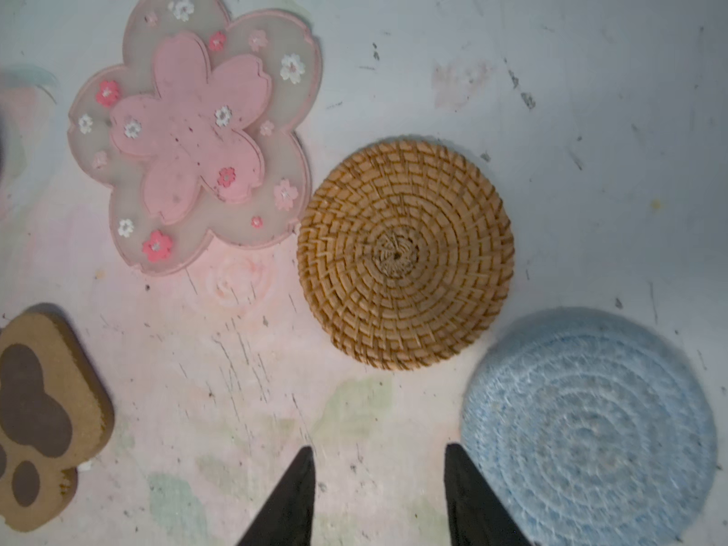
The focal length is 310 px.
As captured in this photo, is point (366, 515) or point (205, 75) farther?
point (205, 75)

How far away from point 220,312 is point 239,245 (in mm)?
37

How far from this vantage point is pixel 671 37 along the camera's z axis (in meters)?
0.143

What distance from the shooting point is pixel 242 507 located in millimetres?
170

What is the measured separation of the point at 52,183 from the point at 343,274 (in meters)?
0.197

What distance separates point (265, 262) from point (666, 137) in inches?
8.13

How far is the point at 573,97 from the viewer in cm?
14.9

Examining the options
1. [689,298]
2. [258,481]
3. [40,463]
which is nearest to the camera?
[689,298]

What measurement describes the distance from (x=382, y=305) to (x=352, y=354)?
0.028m

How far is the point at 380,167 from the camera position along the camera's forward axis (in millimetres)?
159

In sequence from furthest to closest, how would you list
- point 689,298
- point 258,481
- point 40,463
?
point 40,463 > point 258,481 > point 689,298

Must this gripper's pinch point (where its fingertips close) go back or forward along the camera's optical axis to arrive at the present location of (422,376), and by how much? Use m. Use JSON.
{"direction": "forward", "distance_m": 0.063}

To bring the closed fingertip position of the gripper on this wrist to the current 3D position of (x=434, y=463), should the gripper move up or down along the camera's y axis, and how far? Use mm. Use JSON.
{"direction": "down", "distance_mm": 37}

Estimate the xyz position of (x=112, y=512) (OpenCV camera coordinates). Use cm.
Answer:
(-15.2, 13.5, 18.5)

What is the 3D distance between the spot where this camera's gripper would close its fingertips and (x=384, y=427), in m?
0.068

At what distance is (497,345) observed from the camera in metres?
0.150

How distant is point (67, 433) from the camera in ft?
0.608

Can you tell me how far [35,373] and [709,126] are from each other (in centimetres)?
38.1

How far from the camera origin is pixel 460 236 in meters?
0.152

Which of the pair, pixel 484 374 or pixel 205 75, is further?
pixel 205 75

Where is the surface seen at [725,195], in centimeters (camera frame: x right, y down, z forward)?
(16.4, -3.3, 13.5)

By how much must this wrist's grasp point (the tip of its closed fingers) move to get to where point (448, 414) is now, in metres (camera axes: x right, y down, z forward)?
(0.040, 0.014, 0.060)

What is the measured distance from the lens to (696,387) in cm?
13.3

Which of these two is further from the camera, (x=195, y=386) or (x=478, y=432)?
(x=195, y=386)

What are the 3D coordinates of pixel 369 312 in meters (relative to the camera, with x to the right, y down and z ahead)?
(0.003, 0.019, 0.157)

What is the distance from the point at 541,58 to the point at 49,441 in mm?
341

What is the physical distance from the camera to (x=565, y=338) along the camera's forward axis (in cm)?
14.4
